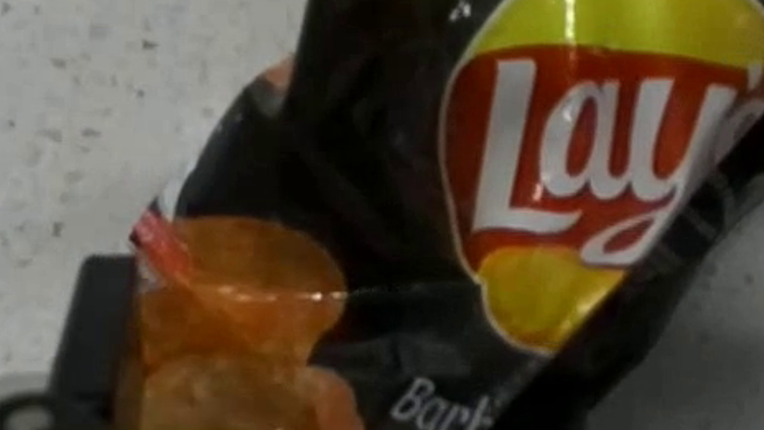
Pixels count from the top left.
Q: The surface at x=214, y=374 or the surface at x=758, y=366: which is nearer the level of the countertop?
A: surface at x=758, y=366
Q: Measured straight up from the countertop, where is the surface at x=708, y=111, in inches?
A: 2.0
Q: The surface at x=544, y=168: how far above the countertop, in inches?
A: 1.3
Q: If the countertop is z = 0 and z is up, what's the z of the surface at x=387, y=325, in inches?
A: 1.2
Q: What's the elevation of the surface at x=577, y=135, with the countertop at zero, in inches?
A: 1.5
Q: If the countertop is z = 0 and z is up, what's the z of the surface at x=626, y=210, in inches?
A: 2.0
